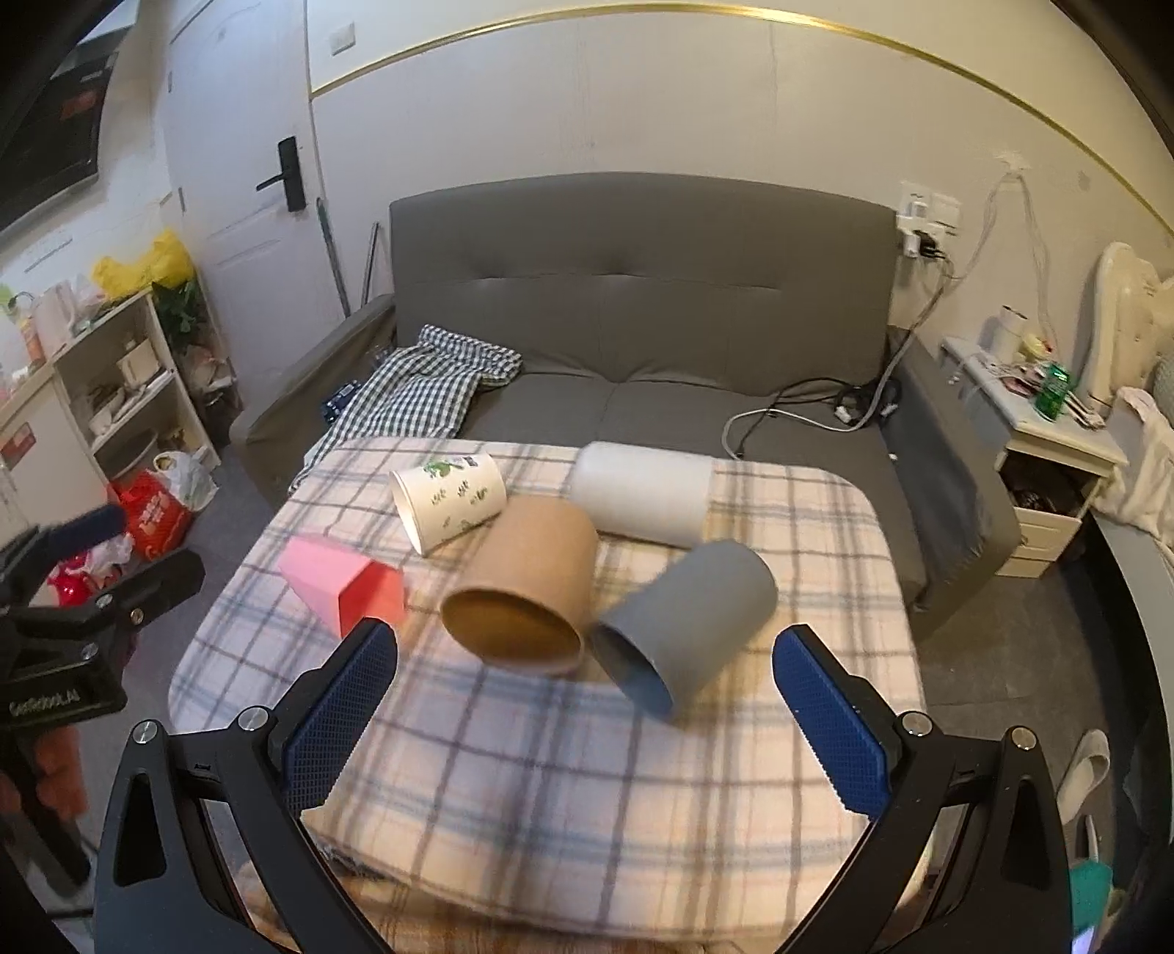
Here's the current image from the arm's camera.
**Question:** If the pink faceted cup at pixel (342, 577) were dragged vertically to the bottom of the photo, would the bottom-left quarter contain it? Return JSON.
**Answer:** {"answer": "yes"}

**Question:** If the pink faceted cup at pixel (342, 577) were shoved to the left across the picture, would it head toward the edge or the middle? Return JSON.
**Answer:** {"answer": "the edge"}

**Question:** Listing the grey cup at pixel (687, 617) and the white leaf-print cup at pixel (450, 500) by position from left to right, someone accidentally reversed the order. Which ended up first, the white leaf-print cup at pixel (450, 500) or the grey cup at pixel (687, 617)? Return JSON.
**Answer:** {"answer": "the grey cup"}

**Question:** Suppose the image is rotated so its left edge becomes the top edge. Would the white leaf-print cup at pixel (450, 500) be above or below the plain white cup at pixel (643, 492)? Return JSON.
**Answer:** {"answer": "above"}

